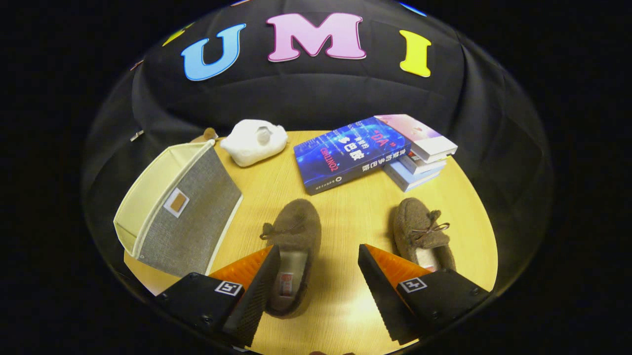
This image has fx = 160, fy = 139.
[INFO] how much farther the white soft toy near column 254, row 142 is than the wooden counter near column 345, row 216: 67 mm
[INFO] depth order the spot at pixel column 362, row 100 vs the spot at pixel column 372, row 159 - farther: the spot at pixel column 362, row 100
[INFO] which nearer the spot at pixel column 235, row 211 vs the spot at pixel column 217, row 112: the spot at pixel column 235, row 211
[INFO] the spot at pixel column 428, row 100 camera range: 533 mm
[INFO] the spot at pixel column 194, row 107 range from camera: 504 mm
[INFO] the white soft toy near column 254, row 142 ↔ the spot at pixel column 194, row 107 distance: 531 mm
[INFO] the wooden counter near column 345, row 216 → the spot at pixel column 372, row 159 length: 151 mm
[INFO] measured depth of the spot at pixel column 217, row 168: 265 mm
